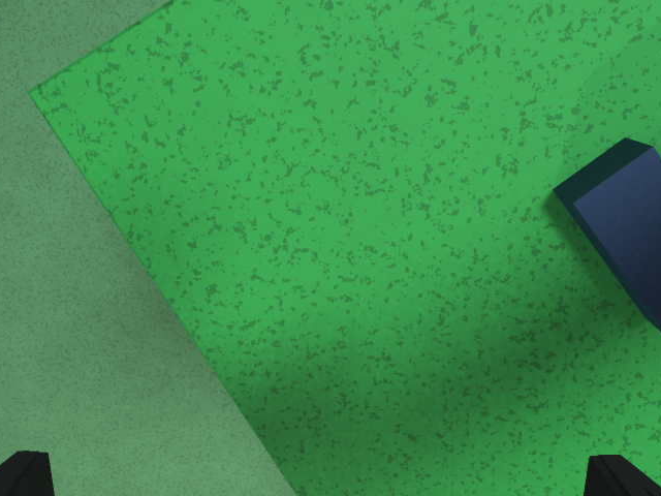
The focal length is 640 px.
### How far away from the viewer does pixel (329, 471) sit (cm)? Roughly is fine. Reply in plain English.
Pixel (329, 471) sits 40 centimetres from the camera.

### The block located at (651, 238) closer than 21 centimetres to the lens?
no

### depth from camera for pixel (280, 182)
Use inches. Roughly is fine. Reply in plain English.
The depth of pixel (280, 182) is 14 inches.

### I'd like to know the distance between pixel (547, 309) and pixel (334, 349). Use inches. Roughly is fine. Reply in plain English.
Taking depth into account, pixel (547, 309) and pixel (334, 349) are 5 inches apart.

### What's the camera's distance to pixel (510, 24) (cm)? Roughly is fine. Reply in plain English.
Pixel (510, 24) appears at a camera distance of 32 centimetres.

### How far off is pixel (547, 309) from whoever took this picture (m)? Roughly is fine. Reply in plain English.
The depth of pixel (547, 309) is 0.37 metres.

